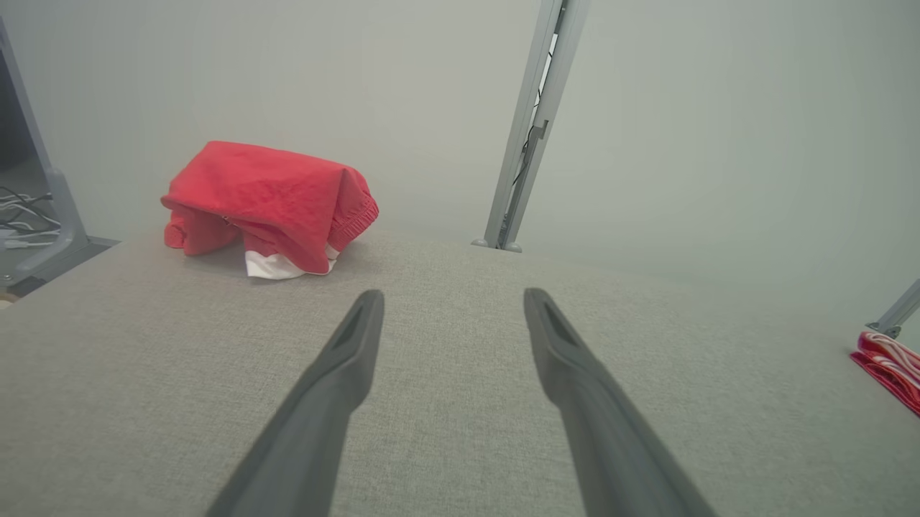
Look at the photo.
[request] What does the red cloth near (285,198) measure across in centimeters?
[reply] Roughly 9.5 cm
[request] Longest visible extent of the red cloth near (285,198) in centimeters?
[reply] Roughly 17.1 cm
